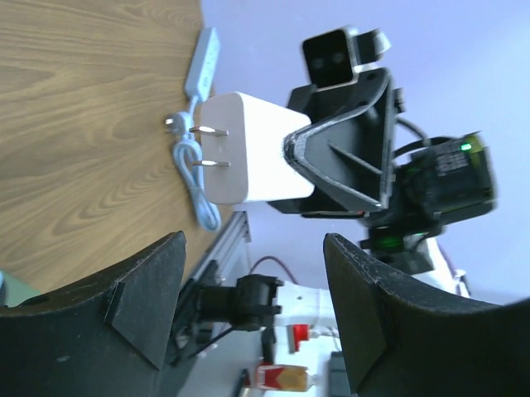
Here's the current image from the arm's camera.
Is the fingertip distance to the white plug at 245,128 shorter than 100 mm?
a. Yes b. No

a

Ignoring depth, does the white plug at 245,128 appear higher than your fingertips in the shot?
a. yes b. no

a

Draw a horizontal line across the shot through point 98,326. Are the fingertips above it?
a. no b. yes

b

